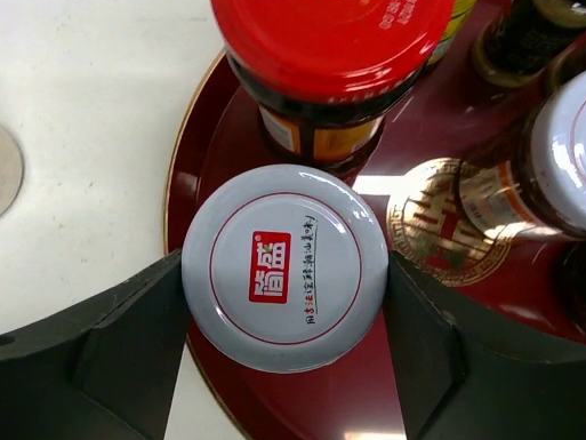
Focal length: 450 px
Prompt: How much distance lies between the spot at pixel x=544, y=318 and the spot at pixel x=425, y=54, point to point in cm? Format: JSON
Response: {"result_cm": 18.5}

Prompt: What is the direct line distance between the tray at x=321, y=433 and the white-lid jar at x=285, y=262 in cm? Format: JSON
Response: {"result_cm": 14.8}

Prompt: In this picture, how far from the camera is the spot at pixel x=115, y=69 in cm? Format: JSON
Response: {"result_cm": 25.8}

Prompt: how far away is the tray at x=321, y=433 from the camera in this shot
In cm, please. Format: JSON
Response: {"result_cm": 23.6}

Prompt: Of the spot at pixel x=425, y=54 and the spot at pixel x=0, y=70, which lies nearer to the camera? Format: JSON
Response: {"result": "spot at pixel x=425, y=54"}

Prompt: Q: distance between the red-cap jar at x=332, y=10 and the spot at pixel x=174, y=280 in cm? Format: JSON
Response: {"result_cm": 8.5}

